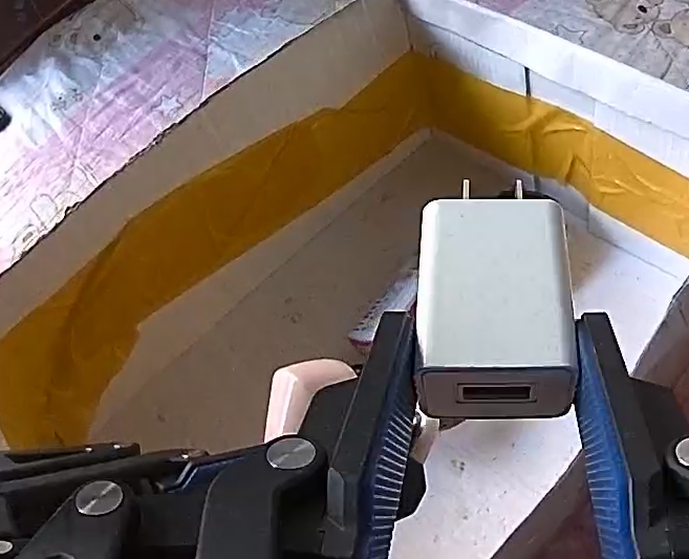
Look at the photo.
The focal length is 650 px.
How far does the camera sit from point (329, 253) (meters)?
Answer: Roughly 0.384 m.
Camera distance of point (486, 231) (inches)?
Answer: Roughly 5.1 in.
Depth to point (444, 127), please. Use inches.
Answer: Roughly 15.3 in.
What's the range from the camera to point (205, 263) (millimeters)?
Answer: Roughly 350 mm.
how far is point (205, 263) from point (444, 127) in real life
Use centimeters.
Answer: Roughly 16.8 cm.
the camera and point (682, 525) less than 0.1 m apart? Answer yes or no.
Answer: Yes.
